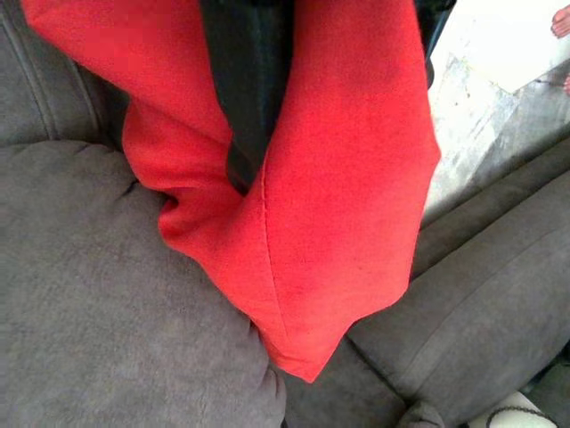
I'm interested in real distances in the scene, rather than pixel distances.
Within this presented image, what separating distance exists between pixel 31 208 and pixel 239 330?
4.86 inches

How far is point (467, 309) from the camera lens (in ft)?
2.58

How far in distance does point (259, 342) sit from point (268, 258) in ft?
0.56

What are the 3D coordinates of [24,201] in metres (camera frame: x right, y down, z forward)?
(-0.121, -0.004, 0.160)

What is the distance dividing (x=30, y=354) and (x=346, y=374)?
72.6 cm

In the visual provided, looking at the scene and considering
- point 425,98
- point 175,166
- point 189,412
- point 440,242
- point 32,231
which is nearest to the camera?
point 425,98

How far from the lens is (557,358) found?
41.47 inches

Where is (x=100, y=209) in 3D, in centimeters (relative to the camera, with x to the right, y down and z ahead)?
(-9.0, -0.1, 16.9)

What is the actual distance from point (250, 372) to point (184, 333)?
2.31 inches

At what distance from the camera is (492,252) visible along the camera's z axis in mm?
876

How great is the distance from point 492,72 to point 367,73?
117.3 cm

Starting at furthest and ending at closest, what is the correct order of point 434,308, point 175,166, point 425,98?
point 434,308, point 175,166, point 425,98

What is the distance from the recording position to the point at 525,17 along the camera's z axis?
973 mm

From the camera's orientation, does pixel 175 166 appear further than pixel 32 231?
No

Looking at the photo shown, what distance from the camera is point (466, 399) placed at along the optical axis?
2.613 ft

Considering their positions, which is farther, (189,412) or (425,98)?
(189,412)

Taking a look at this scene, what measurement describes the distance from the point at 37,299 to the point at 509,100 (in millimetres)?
1311

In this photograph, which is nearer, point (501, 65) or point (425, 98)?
point (425, 98)

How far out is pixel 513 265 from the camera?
843 millimetres

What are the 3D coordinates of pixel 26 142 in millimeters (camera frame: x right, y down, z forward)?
(-154, -41, 207)

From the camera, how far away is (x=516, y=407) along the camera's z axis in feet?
3.00

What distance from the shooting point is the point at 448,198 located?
3.875 ft

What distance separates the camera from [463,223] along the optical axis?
101.5cm
